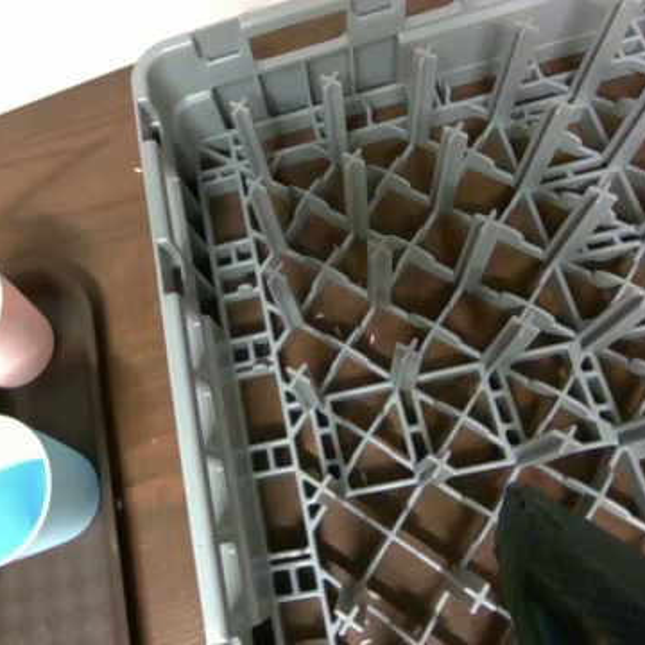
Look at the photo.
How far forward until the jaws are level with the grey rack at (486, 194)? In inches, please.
11.6 inches
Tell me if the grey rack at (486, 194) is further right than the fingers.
yes
